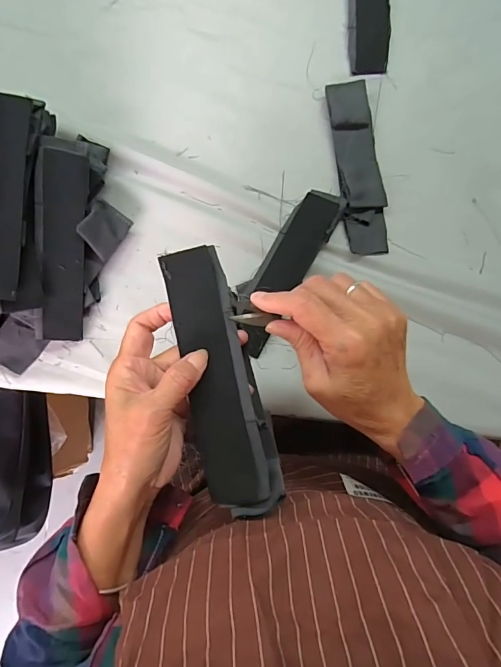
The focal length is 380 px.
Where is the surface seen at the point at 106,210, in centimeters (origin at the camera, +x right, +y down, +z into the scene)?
(-15.2, -13.0, 40.3)

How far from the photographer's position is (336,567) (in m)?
0.212

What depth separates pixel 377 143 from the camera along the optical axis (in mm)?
441

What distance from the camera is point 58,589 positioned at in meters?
0.254

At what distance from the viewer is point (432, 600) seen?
0.593 feet

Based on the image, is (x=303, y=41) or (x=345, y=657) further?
(x=303, y=41)

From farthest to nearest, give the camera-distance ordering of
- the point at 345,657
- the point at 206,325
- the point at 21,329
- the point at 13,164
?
the point at 21,329, the point at 13,164, the point at 206,325, the point at 345,657

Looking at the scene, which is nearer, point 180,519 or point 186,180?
point 180,519

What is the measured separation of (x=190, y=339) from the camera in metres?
0.281

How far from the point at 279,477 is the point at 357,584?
91mm

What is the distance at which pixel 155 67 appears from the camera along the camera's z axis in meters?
0.467

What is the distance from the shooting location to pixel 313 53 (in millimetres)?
453

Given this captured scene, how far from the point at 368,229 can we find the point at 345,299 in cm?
20.2

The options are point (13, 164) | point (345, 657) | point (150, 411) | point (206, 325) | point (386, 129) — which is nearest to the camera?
point (345, 657)

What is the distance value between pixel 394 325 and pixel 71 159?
13.38 inches

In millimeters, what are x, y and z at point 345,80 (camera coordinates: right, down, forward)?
(109, -289, 435)

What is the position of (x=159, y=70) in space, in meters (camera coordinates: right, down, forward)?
(-0.111, -0.322, 0.466)

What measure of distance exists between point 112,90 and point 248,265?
10.80 inches

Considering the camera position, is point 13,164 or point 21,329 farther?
point 21,329

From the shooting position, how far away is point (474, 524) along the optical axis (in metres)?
0.265

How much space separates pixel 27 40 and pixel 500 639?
68.2 centimetres

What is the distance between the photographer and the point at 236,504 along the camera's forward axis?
10.60 inches

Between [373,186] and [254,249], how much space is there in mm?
148
